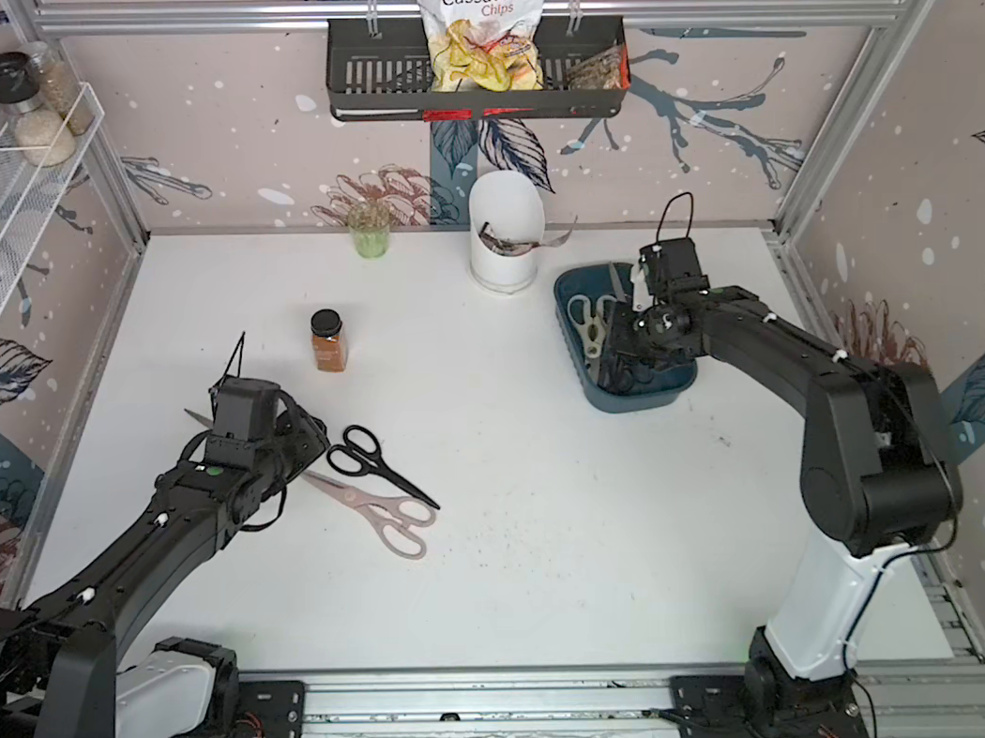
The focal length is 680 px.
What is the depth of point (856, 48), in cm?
102.2
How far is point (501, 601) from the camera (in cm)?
83.5
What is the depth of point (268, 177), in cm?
120.3
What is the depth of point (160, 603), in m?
0.526
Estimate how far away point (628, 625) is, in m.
0.829
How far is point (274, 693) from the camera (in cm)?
75.9
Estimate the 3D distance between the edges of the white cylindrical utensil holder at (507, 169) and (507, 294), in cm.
20.6
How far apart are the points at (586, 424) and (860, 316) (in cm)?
48.2
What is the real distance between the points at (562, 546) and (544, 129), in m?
0.659
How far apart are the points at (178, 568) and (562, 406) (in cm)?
60.4
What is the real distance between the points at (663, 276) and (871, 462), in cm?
33.4
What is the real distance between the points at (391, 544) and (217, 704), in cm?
27.6
